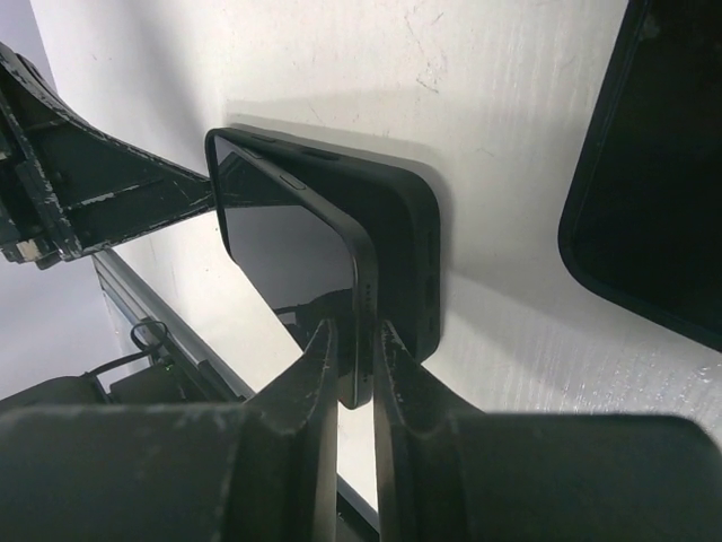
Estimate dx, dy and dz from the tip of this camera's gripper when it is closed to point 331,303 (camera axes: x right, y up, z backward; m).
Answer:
(-0.010, 0.008, -0.005)

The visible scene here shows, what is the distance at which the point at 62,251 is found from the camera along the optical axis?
0.21 metres

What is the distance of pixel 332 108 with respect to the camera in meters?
0.17

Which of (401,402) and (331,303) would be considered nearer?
(401,402)

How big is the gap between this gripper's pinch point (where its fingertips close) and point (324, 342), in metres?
0.03

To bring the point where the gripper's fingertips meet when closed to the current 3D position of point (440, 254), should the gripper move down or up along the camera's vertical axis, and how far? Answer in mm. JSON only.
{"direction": "up", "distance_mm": 25}

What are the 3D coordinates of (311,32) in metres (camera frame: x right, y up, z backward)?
(-0.019, 0.090, -0.161)

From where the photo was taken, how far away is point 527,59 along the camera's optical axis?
109mm

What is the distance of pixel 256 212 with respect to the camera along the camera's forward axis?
0.20 meters

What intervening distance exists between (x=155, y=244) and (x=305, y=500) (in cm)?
38.7

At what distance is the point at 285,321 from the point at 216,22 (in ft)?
0.47

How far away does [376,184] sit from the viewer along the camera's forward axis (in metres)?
0.15

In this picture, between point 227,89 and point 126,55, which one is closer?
point 227,89

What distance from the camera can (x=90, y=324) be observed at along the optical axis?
2.241 ft

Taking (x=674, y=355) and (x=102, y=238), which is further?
(x=102, y=238)

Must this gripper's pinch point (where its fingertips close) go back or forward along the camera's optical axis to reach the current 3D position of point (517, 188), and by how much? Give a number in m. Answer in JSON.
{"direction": "back", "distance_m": 0.027}

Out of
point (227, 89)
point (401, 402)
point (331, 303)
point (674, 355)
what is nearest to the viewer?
point (401, 402)

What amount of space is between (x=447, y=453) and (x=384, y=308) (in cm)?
12.4

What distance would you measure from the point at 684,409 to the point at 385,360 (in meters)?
0.08

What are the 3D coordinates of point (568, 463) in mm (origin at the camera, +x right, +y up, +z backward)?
(15, -13, -31)

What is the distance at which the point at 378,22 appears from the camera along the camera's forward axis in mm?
138

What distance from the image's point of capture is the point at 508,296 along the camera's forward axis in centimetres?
13.6

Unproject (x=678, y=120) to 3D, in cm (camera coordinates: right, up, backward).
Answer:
(6.0, 3.0, -8.2)

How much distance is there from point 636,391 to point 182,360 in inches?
15.96

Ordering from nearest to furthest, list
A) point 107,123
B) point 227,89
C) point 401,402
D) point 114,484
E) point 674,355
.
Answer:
point 114,484 → point 401,402 → point 674,355 → point 227,89 → point 107,123

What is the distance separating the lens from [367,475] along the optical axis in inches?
9.59
